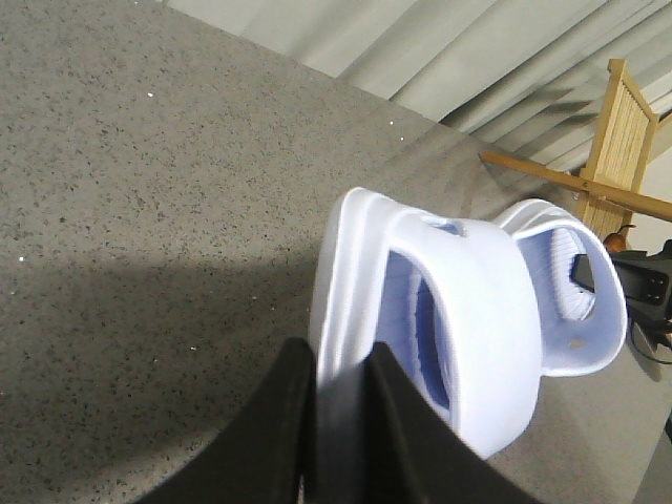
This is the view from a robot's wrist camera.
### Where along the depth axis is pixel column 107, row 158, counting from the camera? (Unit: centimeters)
33.8 centimeters.

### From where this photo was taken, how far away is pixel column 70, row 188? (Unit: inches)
12.1 inches.

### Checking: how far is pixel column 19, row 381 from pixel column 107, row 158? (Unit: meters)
0.153 meters.

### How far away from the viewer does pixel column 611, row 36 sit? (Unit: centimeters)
88.5 centimeters.

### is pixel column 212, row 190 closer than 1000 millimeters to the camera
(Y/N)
Y.

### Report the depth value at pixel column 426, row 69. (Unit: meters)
0.769 meters.

